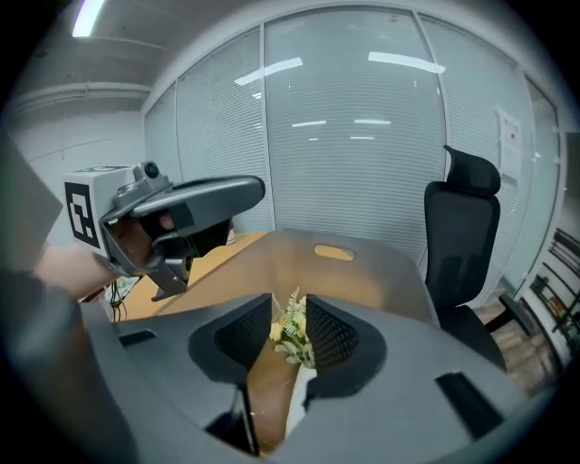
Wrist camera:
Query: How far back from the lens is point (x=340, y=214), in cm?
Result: 81.2
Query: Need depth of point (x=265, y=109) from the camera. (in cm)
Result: 69.3
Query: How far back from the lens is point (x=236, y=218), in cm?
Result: 108.8
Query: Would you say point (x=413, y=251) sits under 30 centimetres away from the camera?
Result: no
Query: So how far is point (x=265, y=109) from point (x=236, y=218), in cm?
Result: 83.0
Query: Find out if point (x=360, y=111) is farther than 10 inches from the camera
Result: yes
